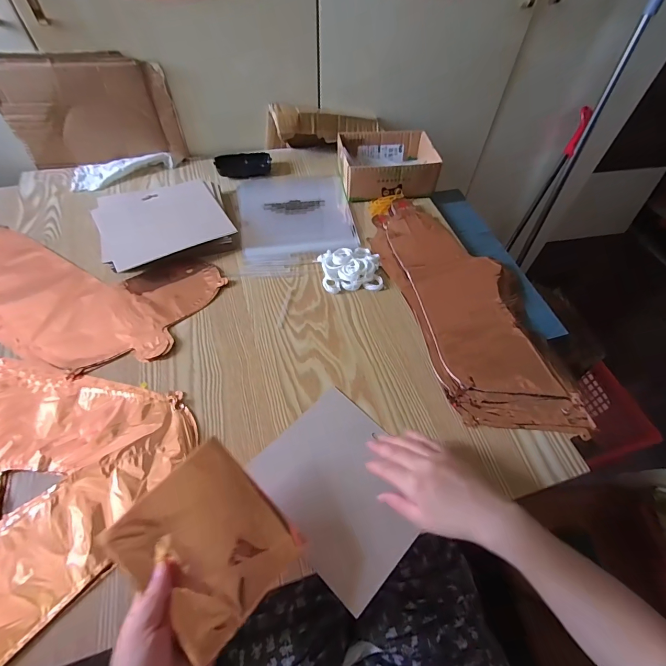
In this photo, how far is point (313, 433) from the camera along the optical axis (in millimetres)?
429

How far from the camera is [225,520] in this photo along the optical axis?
0.330 m

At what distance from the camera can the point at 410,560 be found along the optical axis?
464mm

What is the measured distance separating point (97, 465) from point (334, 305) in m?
0.369

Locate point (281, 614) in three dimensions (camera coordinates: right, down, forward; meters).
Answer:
(-0.062, 0.345, 0.425)

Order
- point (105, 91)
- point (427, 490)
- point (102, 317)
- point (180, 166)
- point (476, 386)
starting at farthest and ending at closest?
1. point (180, 166)
2. point (105, 91)
3. point (102, 317)
4. point (476, 386)
5. point (427, 490)

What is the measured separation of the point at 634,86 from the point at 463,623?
1433 millimetres

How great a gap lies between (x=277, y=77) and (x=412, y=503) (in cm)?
81.8

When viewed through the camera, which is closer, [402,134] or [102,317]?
[102,317]

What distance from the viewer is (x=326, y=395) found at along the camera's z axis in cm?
47.4

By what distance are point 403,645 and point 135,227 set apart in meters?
0.728

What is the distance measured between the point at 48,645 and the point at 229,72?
0.890 m

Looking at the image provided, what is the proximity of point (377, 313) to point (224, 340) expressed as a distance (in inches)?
9.28

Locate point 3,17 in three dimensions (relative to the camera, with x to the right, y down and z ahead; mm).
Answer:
(-495, -475, 576)

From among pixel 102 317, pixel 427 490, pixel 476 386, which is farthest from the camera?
pixel 102 317

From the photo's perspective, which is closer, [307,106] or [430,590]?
[430,590]

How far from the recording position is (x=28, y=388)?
18.64 inches

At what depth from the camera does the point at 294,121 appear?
75.6cm

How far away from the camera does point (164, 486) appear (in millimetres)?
330

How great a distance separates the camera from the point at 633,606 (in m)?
0.292

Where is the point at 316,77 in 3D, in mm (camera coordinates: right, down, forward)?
(-32, -528, 759)

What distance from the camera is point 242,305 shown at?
56.3 cm

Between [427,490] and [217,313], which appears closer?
[427,490]
